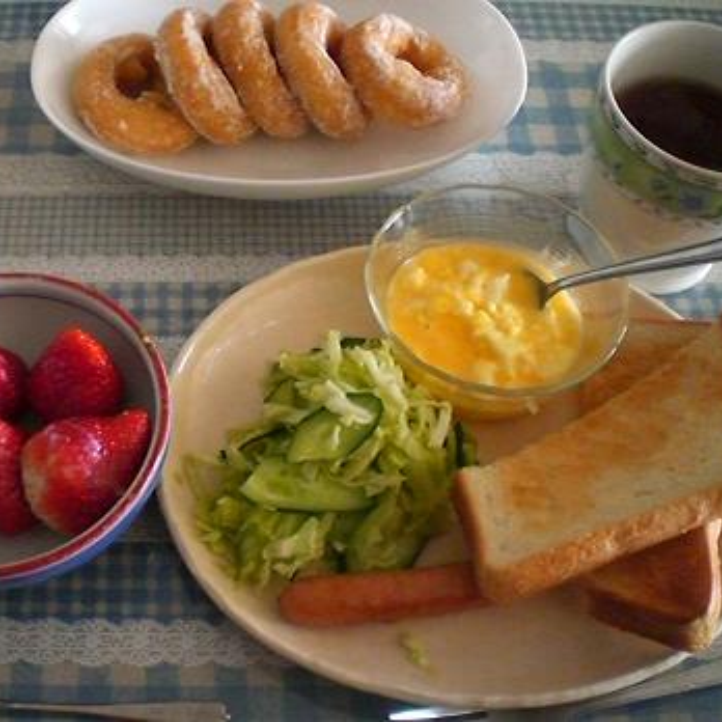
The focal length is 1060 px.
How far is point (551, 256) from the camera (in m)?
0.435
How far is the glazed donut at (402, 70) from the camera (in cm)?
53.4
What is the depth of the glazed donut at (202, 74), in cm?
52.5
